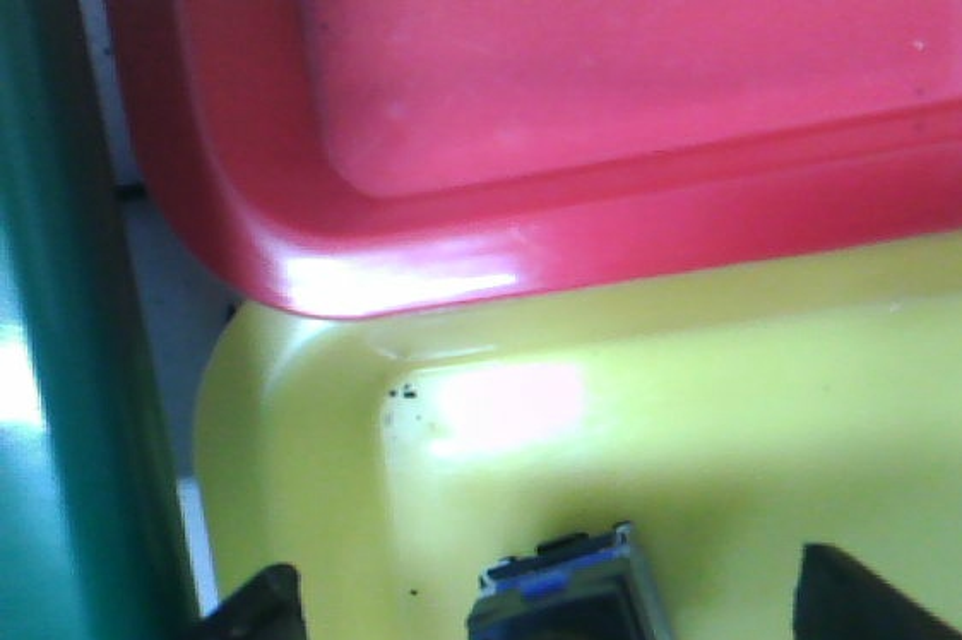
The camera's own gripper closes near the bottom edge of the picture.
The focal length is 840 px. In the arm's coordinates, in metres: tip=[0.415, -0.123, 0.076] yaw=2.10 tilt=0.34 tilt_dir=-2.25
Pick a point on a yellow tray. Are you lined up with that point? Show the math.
Yellow tray: pixel (880, 401)
Spot straight below the gripper: (580, 577)
Offset right in the image ≈ 0.056 m
Offset up in the image ≈ 0.026 m
Image right, in the arm's axes = (cos(yaw), sin(yaw)) = (cos(2.10), sin(2.10)) = (-0.505, 0.863)
Image up, in the arm's axes = (-sin(yaw), cos(yaw)) = (-0.863, -0.505)
Move = offset right · image right + offset up · image up = 0.056 · (-0.505, 0.863) + 0.026 · (-0.863, -0.505) = (-0.051, 0.035) m
Goal = tip + move = (0.415, -0.123) + (-0.051, 0.035) = (0.364, -0.088) m
Length of the move = √((-0.051)² + 0.035²) = 0.062 m
Lined up (within 0.02 m)? 0.062 ≥ 0.02, so no
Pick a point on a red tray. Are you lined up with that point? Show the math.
Red tray: pixel (363, 158)
Spot straight below the gripper: (580, 577)
Offset right in the image ≈ -0.044 m
Offset up in the image ≈ 0.077 m
Image right, in the arm's axes = (cos(yaw), sin(yaw)) = (cos(2.10), sin(2.10)) = (-0.505, 0.863)
Image up, in the arm's axes = (-sin(yaw), cos(yaw)) = (-0.863, -0.505)
Move = offset right · image right + offset up · image up = -0.044 · (-0.505, 0.863) + 0.077 · (-0.863, -0.505) = (-0.044, -0.077) m
Goal = tip + move = (0.415, -0.123) + (-0.044, -0.077) = (0.371, -0.200) m
Length of the move = √((-0.044)² + (-0.077)²) = 0.089 m
Lined up (within 0.02 m)? 0.089 ≥ 0.02, so no
